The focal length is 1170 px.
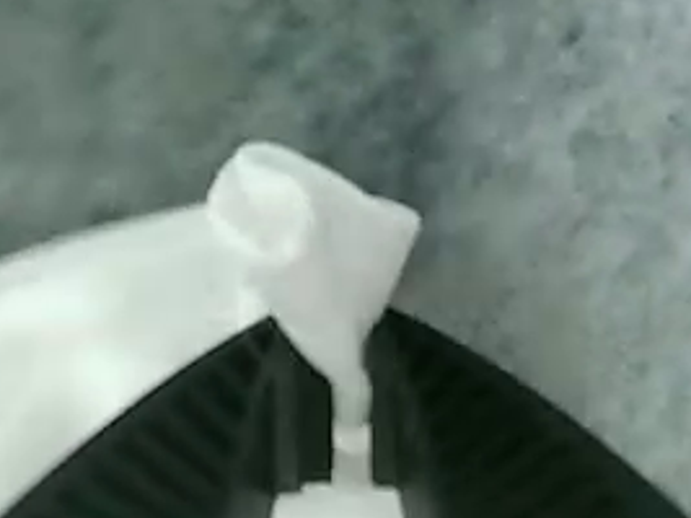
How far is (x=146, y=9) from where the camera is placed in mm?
121

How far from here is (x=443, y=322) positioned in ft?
0.465

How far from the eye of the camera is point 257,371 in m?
0.120

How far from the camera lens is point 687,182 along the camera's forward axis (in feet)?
0.427

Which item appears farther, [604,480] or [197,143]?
[197,143]

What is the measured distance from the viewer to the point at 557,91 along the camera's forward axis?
0.408 ft

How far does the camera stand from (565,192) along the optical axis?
0.131 metres

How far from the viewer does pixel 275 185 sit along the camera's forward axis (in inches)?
5.07

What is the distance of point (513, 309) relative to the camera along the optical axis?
14.0 centimetres

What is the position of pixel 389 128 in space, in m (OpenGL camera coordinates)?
(0.005, 0.014, -0.128)

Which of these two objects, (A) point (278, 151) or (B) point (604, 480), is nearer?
(B) point (604, 480)

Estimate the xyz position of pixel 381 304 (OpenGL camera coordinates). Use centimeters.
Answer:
(0.4, -0.5, -13.3)

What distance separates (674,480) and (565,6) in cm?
6.8

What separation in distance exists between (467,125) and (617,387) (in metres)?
0.041

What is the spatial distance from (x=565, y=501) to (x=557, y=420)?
1.2cm

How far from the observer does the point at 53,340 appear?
0.133m

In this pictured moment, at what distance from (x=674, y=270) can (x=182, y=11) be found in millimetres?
64

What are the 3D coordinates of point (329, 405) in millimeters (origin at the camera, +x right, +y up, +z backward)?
(-2, -15, -126)

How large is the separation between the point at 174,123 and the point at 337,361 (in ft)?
0.104

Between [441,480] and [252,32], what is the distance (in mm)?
50
